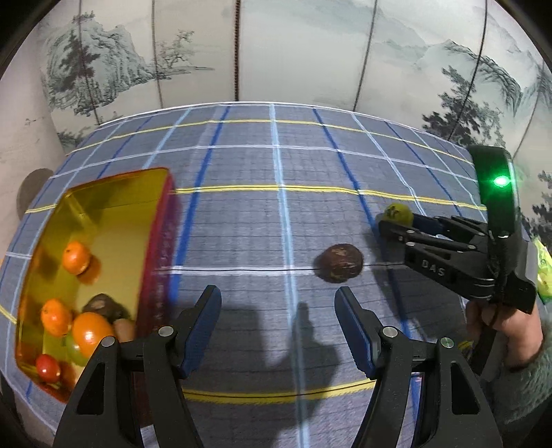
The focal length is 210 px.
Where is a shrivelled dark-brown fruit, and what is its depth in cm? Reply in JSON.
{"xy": [340, 263], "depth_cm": 16.5}
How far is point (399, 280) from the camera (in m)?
0.18
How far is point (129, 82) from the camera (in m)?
0.71
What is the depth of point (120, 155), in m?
0.30
